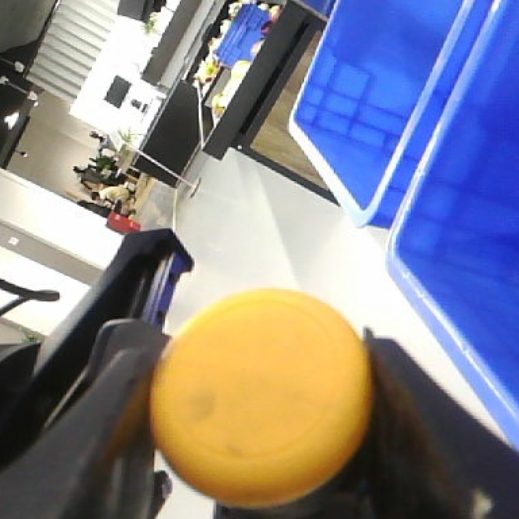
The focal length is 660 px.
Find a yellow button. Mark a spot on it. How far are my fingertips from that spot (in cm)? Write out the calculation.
Where the fingertips would meet: pixel (263, 394), depth ≈ 11.7 cm
Yellow button: pixel (264, 385), depth ≈ 9.7 cm
Forward = object depth − fingertip depth = 9.7 − 11.7 = -2.0 cm
Right of the fingertips ≈ 0.0 cm
Down from the fingertips ≈ -0.7 cm
Straight-line distance = √(forward² + right² + down²) = √((-2.0)² + 0.0² + (-0.7)²) = 2.1 cm
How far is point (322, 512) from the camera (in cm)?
12.5
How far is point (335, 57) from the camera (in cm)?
89.7
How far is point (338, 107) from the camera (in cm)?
91.5
